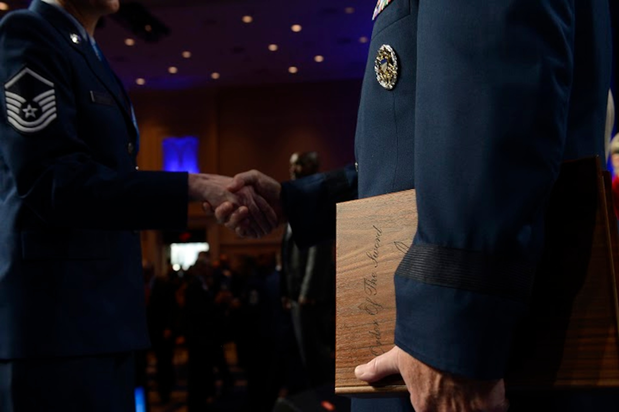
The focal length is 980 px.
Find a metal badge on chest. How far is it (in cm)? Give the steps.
Location: (386, 67)
Opposite edges: (385, 44), (387, 89)
Size in the image = sqrt((387 - 385)^2 + (89 - 44)^2) = 45 px
Physical size: about 5.0 cm
Depth = focal length * physical size / size in the image = 980 * 5.0 / 45 = 108.9 cm
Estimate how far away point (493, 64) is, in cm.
93.6
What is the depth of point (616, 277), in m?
0.95
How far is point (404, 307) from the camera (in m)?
0.96
